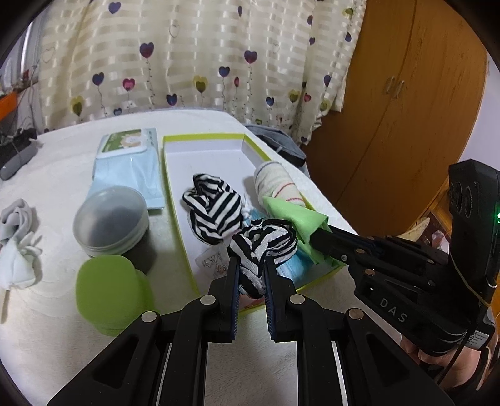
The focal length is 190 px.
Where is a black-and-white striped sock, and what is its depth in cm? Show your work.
Position in the image: (216, 216)
Opposite edges: (189, 214), (240, 199)
Size in the image = sqrt((240 - 189)^2 + (214 - 199)^2) = 53 px
Physical size: about 5.7 cm
Distance from the camera = focal length * physical size / size in the image = 190 * 5.7 / 53 = 20.4 cm
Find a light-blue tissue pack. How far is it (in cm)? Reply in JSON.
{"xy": [127, 160], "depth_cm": 16.7}
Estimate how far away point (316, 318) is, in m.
0.07
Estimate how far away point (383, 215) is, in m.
0.77
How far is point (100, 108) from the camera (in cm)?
43.2
